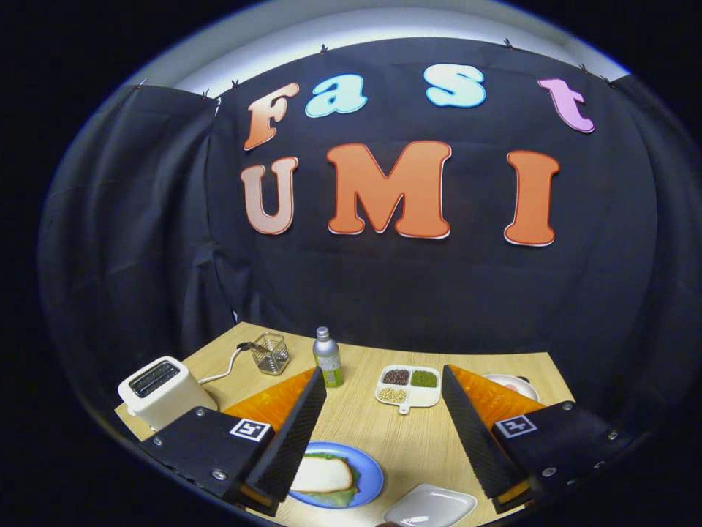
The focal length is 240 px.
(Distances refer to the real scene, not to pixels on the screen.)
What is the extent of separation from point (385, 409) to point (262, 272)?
769mm

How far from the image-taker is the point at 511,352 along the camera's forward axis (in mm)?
604

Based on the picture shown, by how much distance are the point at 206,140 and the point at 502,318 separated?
59.43 inches

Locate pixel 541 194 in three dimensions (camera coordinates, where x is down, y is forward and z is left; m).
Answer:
(-0.216, 0.451, -0.480)

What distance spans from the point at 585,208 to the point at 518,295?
1.185 feet

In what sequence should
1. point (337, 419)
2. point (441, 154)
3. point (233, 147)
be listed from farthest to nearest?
point (233, 147) → point (441, 154) → point (337, 419)

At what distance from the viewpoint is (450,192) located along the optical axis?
553 mm

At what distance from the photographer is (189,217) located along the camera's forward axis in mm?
954

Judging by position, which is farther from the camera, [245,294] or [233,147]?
[245,294]

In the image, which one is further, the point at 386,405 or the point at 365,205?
the point at 365,205

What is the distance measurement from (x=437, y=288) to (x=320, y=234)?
1.348 ft

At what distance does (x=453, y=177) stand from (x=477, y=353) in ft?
2.058

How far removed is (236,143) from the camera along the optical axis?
0.818 meters

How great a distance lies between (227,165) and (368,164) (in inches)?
26.84

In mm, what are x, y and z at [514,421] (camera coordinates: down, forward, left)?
(68, 54, -58)

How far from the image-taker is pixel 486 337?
627mm

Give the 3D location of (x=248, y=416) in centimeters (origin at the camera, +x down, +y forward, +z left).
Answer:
(7.7, 8.0, 5.0)

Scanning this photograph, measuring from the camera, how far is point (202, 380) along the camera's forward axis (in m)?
0.517

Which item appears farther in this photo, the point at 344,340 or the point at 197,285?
the point at 197,285

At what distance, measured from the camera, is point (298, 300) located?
922mm

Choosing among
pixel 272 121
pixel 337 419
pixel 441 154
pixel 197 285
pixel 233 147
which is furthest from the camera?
pixel 197 285

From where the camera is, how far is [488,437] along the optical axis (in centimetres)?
5.5

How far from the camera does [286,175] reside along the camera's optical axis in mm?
741
